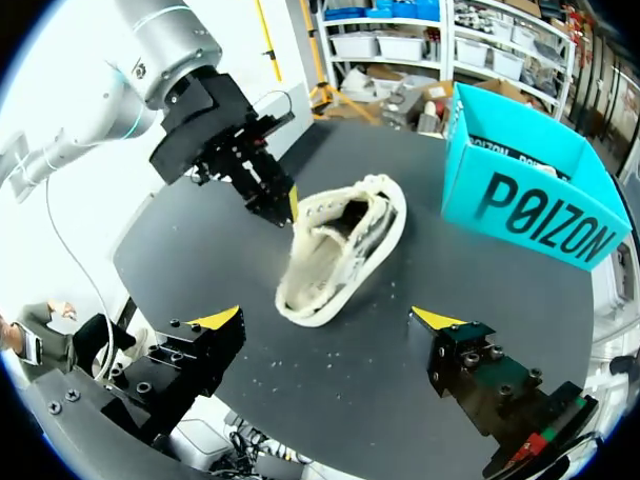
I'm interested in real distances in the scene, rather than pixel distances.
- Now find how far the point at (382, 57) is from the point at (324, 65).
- 658 mm
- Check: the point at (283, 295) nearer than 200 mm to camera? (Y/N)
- N
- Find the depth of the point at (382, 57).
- 1457 mm
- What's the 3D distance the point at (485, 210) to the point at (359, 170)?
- 261 mm
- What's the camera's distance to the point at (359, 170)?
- 437 mm
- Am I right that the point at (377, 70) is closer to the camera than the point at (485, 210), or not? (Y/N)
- N
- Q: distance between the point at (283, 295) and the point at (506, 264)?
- 347 mm
